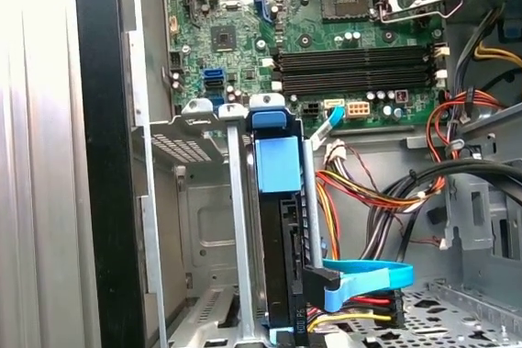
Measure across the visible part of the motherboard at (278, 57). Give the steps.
Real span ≈ 22.7 cm
Edge pixels: (171, 57), (433, 57)
Span in pixels = 433 - 171 = 262 px
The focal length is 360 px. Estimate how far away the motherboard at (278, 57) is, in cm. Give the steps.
Distance from the camera = focal length × real span / span in pixels = 360 × 22.7 / 262 = 31.2 cm
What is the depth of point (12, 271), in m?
0.33
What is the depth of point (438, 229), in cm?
33.7
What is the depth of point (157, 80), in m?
0.28
